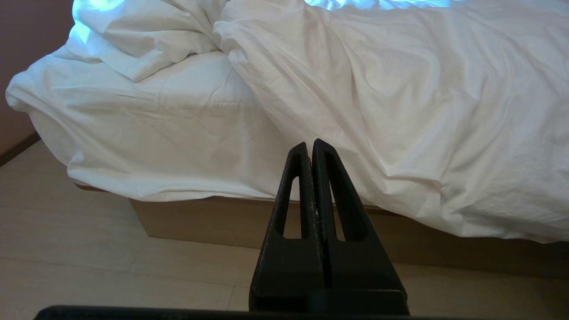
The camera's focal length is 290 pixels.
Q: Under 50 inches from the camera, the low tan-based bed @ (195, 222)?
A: yep
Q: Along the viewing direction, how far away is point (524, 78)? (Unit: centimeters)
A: about 44.3 centimeters
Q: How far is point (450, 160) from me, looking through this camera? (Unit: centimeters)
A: about 41.8 centimeters
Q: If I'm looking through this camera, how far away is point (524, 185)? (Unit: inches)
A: about 16.5 inches
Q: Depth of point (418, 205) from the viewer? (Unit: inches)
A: about 16.7 inches
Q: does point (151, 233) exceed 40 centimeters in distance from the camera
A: yep
